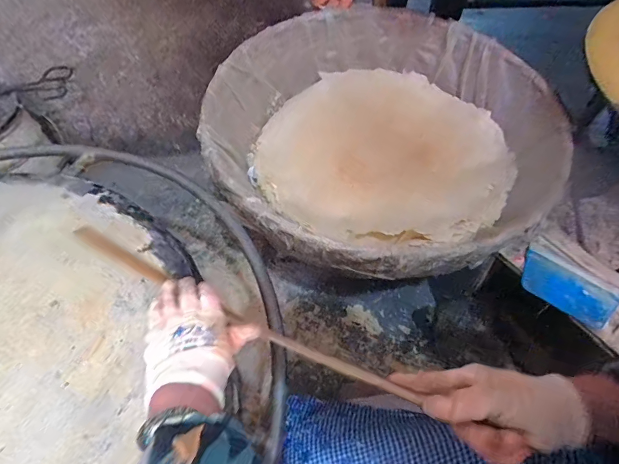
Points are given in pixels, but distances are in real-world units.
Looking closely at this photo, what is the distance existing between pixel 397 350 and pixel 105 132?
3.861 feet

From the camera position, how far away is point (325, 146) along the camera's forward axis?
0.94 metres

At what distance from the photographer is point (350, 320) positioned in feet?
3.30

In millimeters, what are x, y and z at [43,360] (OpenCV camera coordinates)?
(-300, 145, 439)

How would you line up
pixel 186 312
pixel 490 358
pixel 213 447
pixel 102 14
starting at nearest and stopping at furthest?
pixel 213 447 → pixel 186 312 → pixel 490 358 → pixel 102 14

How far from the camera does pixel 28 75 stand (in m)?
1.17

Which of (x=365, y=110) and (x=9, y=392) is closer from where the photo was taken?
(x=9, y=392)

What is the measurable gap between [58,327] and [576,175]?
1.34 meters

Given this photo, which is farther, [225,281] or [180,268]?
[225,281]

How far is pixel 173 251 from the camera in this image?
1.714ft

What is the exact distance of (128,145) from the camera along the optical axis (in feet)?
4.47

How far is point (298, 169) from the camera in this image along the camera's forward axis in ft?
2.94

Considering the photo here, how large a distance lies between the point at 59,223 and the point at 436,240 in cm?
62.9

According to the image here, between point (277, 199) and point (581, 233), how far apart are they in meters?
0.93

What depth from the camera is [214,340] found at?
0.39 m

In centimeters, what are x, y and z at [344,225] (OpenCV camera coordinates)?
(7.8, -1.4, 83.5)

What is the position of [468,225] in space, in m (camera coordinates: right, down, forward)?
(0.314, -0.012, 0.731)

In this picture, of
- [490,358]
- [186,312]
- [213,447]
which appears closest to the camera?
[213,447]

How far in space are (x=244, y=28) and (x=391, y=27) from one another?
0.41 metres

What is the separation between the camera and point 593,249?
107.8cm

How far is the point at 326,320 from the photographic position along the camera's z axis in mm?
1015

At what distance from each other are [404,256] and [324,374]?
19.00 inches

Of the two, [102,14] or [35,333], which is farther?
[102,14]
